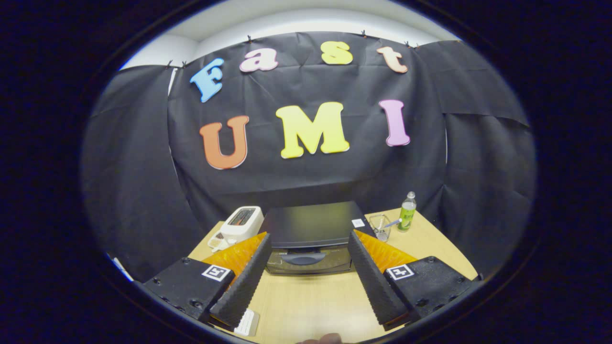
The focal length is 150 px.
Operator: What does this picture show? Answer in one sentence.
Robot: Two black and orange gripper jaws reach toward a table holding a dark flat-screen device, a white appliance and a bottle, in front of black curtains with colourful letters.
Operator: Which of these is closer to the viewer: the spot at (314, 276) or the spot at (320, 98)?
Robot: the spot at (314, 276)
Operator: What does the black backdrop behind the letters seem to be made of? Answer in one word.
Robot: Fabric
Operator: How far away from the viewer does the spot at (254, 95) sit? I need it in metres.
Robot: 0.699m
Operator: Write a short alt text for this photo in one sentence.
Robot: Fisheye view of a two-fingered gripper over a wooden table, with colourful letters spelling "Fast UMI" on a black curtain.
